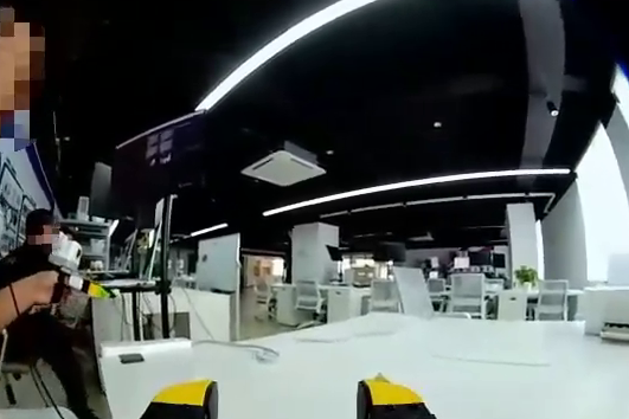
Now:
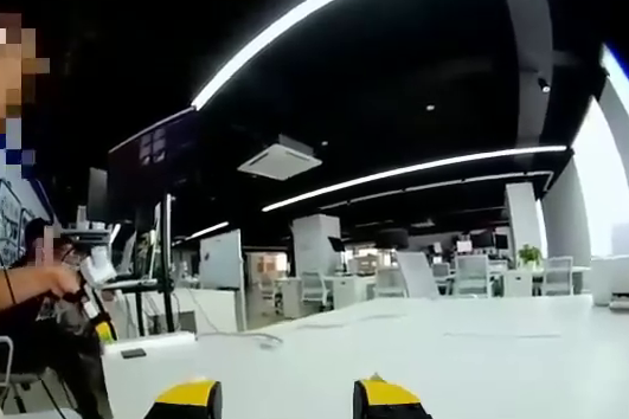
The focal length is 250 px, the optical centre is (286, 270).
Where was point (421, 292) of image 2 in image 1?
[415, 309]
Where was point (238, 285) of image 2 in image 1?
[234, 289]
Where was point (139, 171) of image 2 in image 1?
[144, 170]
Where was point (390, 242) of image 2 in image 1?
[387, 254]
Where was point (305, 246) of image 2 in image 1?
[302, 253]
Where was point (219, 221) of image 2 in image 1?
[219, 222]
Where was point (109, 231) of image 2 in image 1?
[108, 224]
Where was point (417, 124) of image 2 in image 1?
[423, 140]
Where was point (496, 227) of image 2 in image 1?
[495, 246]
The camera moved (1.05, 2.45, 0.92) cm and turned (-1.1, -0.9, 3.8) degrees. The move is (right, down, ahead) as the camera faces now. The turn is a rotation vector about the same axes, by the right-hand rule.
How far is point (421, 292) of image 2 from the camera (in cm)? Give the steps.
Match in image 1: (415, 309)
Lens distortion: too large to triangulate
Estimated depth ≈ 136.7 cm
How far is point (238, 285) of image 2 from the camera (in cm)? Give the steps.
Match in image 1: (234, 289)
Lens distortion: small
With the camera's turn undone = (234, 289) rotated by (1.1, 0.9, -3.8) degrees = (239, 287)
Disparity in y = 287 − 285 = 2 px, too small to triangulate
Estimated depth ≈ 246.7 cm
